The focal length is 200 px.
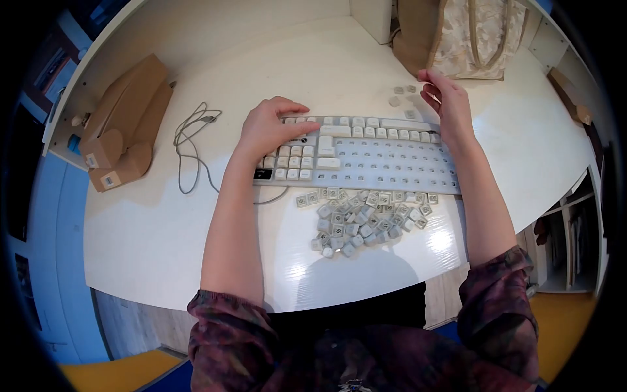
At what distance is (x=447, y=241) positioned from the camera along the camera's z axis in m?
0.246

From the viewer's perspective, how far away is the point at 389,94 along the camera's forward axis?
0.334m

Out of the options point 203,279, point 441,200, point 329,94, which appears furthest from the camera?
point 329,94

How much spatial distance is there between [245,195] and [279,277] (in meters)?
0.129

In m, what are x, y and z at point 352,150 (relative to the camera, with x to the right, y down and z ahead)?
(0.065, -0.063, 0.296)

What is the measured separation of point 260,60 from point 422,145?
0.392 meters

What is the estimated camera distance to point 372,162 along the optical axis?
28.7 centimetres

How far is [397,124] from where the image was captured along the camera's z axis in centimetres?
29.1

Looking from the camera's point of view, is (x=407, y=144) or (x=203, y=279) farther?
(x=407, y=144)

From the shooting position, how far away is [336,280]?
0.865 feet

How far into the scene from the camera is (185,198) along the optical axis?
0.338 m

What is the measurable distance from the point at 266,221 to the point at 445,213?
0.279 m

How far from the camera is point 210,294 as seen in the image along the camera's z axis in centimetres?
21.2

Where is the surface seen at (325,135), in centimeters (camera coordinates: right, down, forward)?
(2.5, -8.8, 30.3)

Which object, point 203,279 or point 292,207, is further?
point 292,207

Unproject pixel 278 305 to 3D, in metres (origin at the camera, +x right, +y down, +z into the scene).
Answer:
(-0.046, 0.168, 0.263)

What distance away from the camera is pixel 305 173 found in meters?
0.289

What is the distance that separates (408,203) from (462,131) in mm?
135

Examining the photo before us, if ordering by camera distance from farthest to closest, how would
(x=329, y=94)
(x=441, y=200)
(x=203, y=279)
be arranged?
(x=329, y=94), (x=441, y=200), (x=203, y=279)

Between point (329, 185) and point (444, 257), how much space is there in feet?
0.692

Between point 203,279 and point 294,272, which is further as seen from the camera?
point 294,272

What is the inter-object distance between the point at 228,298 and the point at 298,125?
261mm

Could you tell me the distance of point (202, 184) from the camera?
0.339m
